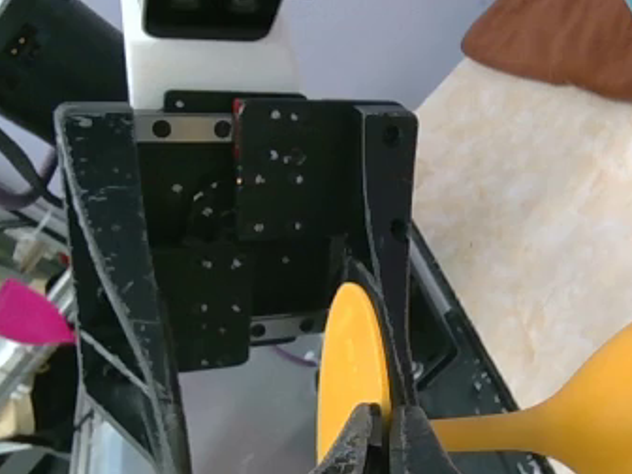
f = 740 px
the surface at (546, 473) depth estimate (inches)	17
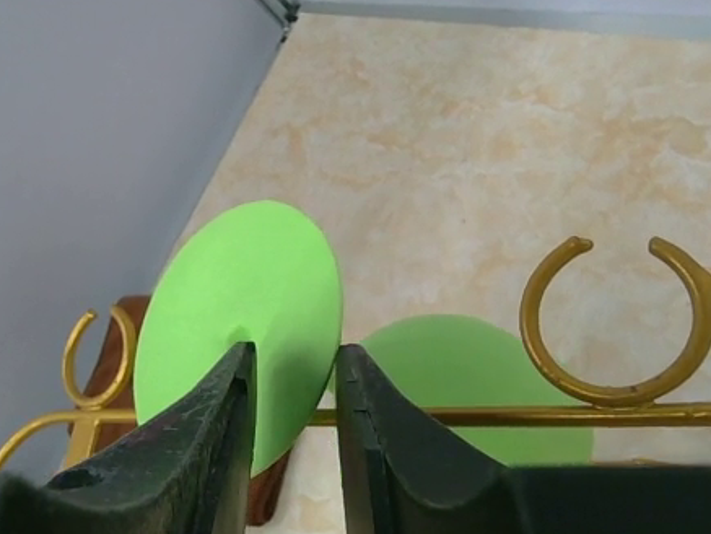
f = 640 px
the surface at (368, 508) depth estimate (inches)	3
